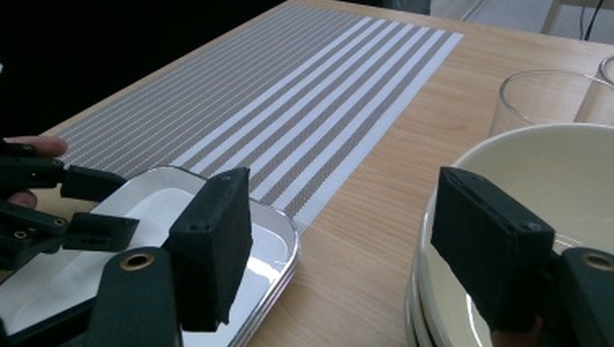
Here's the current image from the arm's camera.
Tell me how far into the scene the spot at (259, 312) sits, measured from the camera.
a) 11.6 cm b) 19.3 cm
b)
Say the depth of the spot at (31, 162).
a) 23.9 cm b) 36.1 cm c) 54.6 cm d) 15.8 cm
a)
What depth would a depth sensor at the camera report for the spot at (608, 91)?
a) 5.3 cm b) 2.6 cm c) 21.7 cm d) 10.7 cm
c)
